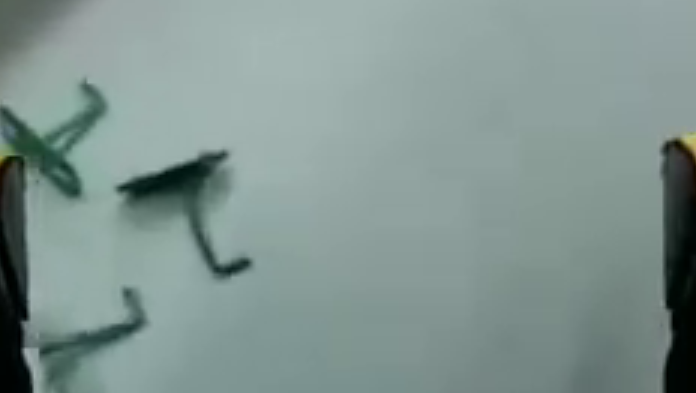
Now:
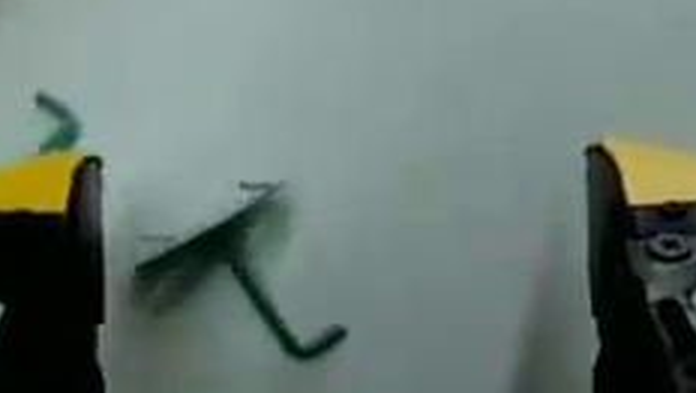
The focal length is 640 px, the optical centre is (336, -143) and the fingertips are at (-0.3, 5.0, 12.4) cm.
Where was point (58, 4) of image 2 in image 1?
[103, 29]
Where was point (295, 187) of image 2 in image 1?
[236, 159]
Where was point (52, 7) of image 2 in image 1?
[94, 33]
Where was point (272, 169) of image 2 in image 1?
[228, 147]
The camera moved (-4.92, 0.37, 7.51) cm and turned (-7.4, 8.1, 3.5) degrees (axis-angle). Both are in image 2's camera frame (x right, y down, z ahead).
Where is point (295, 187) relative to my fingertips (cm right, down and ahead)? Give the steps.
In image 1: (236, 159)
Lens distortion: large, but it has little effect on this depth
Without the rotation = (236, 159) rotated by (7.4, -8.1, -3.5) degrees = (164, 78)
Parallax in x = 164 - 295 = -131 px
Pixels from centre = 164 - 336 = -172 px
Depth = (focal length * move right - pixels from centre * move ahead) / parallax = (640 * (-4.92) - (-172) * 7.51) / (-131) = (-3148.8 - (-1291.72)) / (-131) = -1857.08 / (-131) = 14.2 cm
Right of the camera ≈ -1.0 cm
Down from the camera ≈ 8.1 cm
From the fingertips = (right, down, depth) - fingertips = (-1.0, 8.1, 14.2) - (-0.3, 5.0, 12.4) = (-0.7, 3.1, 1.8) cm
Between the fingers? no
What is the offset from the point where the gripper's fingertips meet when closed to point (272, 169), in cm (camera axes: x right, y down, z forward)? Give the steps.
In image 1: (228, 147)
Lens distortion: large, but it has little effect on this depth
Without the rotation = (228, 147) rotated by (7.4, -8.1, -3.5) degrees = (155, 68)
Parallax in x = 155 - 272 = -117 px
Pixels from centre = 155 - 336 = -181 px
Depth = (focal length * move right - pixels from centre * move ahead) / parallax = (640 * (-4.92) - (-181) * 7.51) / (-117) = (-3148.8 - (-1359.31)) / (-117) = -1789.49 / (-117) = 15.3 cm
Right of the camera ≈ -1.7 cm
Down from the camera ≈ 8.2 cm
From the fingertips = (right, down, depth) - fingertips = (-1.7, 8.2, 15.3) - (-0.3, 5.0, 12.4) = (-1.4, 3.2, 2.9) cm
Between the fingers? no
